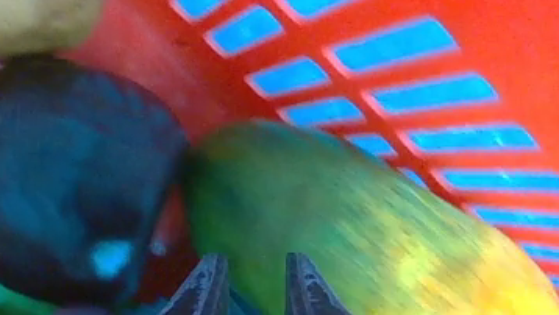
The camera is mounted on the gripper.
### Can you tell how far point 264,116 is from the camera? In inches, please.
8.2 inches, roughly.

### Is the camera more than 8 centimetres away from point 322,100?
Yes

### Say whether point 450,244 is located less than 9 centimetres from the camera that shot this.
No

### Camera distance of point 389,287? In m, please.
0.151 metres or so.

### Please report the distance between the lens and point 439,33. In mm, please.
Point 439,33 sits about 132 millimetres away.

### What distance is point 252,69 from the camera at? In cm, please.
I'd say 18.9 centimetres.

